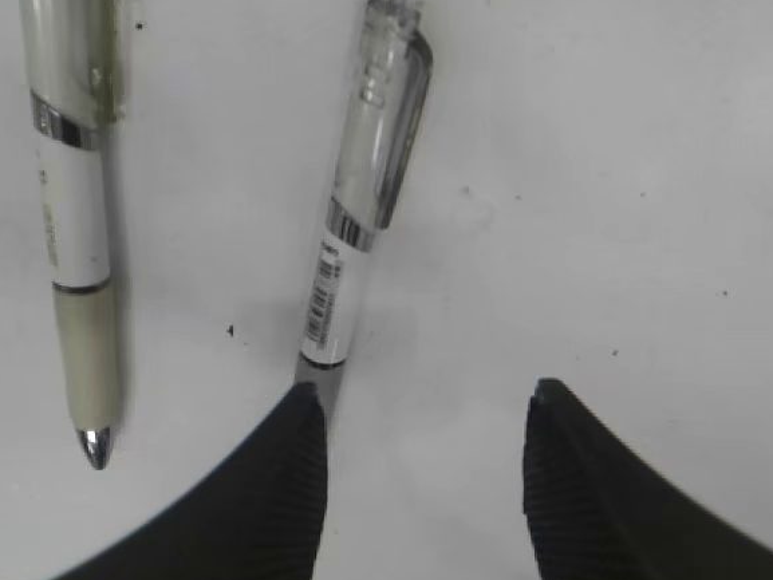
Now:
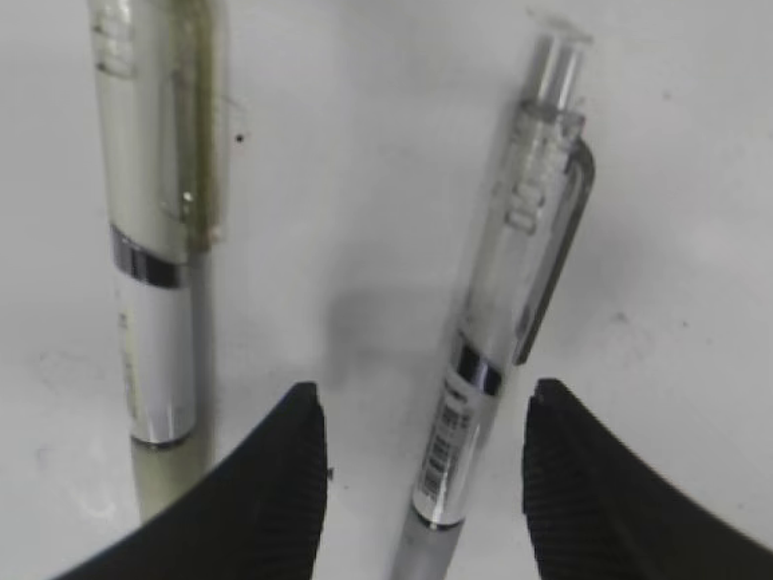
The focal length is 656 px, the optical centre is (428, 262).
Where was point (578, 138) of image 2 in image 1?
[414, 29]
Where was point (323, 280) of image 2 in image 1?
[216, 153]
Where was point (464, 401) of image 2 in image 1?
[335, 254]
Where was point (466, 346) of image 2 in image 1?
[337, 209]
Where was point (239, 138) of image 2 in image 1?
[138, 26]
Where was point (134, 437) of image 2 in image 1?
[55, 283]
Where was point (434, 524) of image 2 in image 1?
[319, 364]
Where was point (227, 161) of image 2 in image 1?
[129, 46]
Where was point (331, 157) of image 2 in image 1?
[218, 44]
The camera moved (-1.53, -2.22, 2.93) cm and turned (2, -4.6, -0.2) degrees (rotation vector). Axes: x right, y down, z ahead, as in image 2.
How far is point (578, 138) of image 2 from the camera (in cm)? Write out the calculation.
Match in image 1: (414, 29)
Lens distortion: small
With the camera's turn undone = (414, 29) rotated by (-2, 4.6, 0.2) degrees = (467, 54)
Shift in x = 467 - 578 = -111 px
Pixels from centre = 467 - 428 = 39 px
Depth = (focal length * move right - pixels from centre * move ahead) / shift = (656 * (-1.53) - 39 * 2.93) / (-111) = (-1003.68 - 114.27) / (-111) = -1117.95 / (-111) = 10.1 cm
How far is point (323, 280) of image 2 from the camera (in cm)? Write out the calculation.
Match in image 1: (216, 153)
Lens distortion: small
With the camera's turn undone = (216, 153) rotated by (-2, 4.6, 0.2) degrees = (274, 178)
Shift in y = 178 - 280 = -102 px
Pixels from centre = 178 - 262 = -84 px
Depth = (focal length * move down - pixels from centre * move ahead) / shift = (656 * (-2.22) - (-84) * 2.93) / (-102) = (-1456.32 - (-246.12)) / (-102) = -1210.2 / (-102) = 11.9 cm
